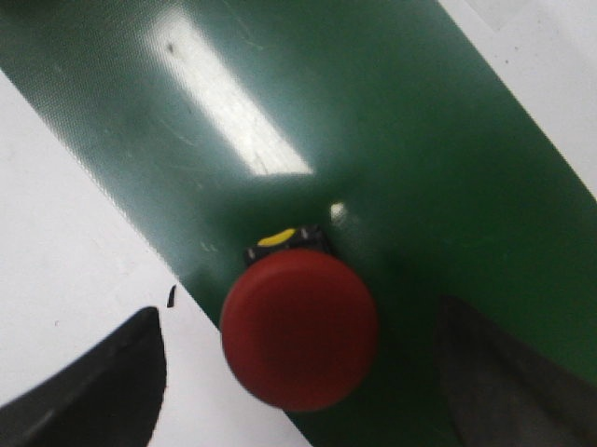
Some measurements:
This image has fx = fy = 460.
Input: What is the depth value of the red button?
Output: 12 centimeters
